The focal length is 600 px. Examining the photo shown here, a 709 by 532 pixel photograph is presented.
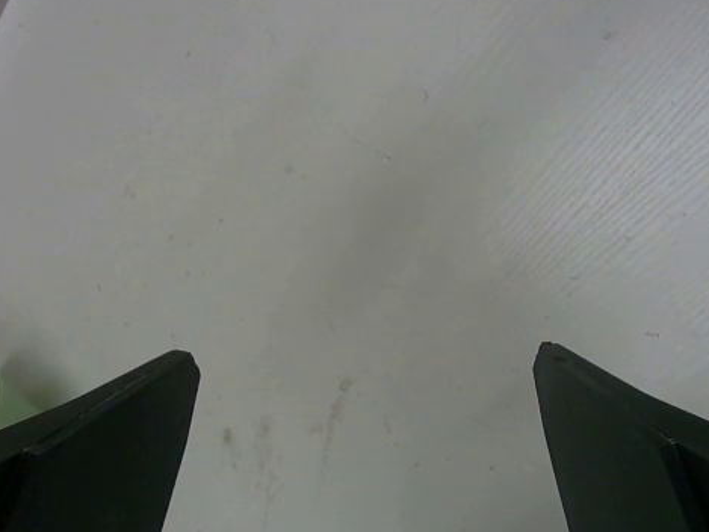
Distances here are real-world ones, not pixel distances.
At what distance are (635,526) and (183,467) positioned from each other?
0.36m

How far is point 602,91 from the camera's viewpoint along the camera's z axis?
26.7 centimetres

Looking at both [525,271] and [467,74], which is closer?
[525,271]

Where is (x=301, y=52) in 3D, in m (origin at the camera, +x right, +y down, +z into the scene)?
(-0.031, -0.127, 0.359)

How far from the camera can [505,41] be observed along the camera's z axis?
0.960 ft

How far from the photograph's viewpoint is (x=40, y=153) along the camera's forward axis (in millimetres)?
499

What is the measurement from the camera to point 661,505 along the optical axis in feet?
0.26

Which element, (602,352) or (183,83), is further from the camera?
(183,83)

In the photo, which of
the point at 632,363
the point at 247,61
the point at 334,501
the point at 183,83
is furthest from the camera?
the point at 183,83

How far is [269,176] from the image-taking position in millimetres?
367

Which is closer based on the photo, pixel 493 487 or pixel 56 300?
pixel 493 487

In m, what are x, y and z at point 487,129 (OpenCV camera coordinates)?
(0.066, -0.068, 0.295)

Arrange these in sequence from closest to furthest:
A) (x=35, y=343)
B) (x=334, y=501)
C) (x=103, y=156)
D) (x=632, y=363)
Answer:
(x=632, y=363) < (x=334, y=501) < (x=103, y=156) < (x=35, y=343)

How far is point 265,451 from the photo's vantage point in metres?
0.36

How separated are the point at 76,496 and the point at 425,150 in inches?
9.95

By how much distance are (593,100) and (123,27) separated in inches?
13.67

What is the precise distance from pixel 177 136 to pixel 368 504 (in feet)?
0.88

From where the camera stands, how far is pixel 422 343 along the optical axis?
0.31m

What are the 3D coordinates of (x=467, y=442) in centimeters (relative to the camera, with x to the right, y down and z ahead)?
(5.7, 8.8, 29.2)

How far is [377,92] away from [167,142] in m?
0.17

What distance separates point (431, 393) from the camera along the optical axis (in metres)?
0.30

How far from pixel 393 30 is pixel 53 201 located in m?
0.32

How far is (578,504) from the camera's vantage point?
0.371 ft
